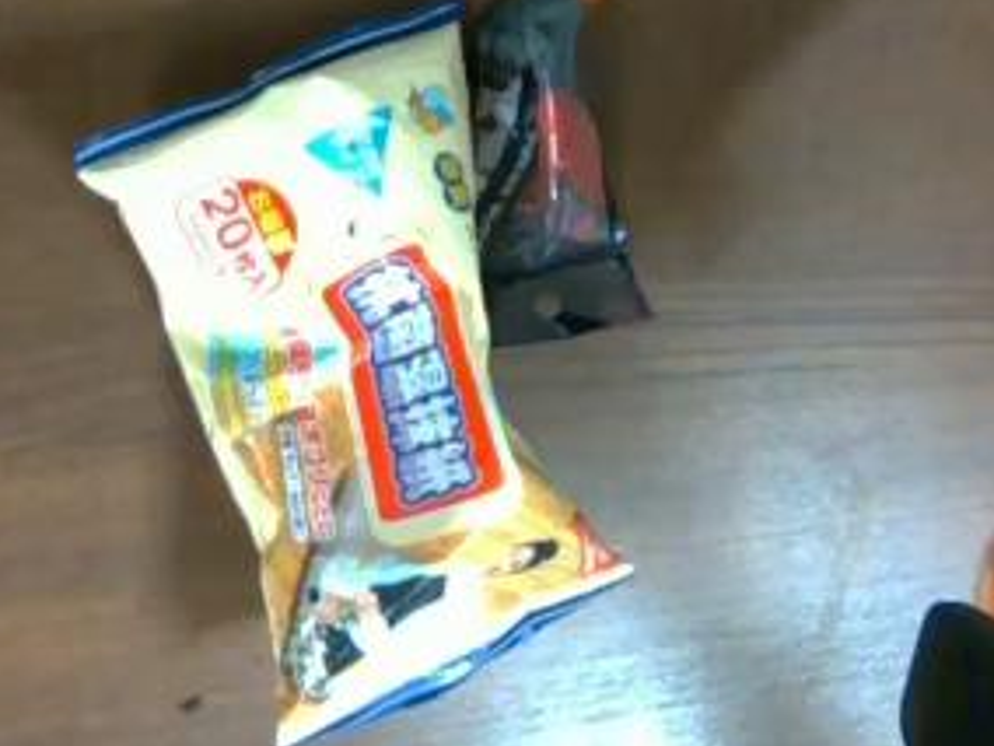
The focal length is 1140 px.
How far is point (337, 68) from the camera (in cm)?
36.1
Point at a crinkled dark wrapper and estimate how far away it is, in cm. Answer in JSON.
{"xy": [551, 232], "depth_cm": 38.4}
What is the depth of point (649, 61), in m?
0.417
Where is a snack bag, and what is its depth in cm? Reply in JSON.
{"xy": [288, 187], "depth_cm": 35.9}
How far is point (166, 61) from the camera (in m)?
0.373
